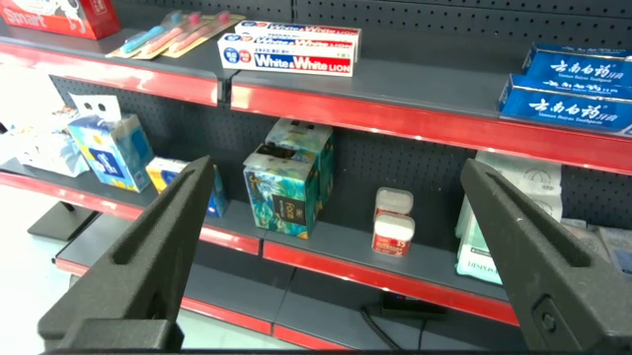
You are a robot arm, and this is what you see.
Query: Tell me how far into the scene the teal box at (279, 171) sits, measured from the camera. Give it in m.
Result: Approximately 0.63m.
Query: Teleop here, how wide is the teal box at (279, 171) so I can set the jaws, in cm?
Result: Approximately 14cm.
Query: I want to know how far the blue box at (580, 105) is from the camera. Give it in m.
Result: Approximately 0.38m.
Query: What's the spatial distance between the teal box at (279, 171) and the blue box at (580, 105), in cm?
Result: Approximately 46cm.
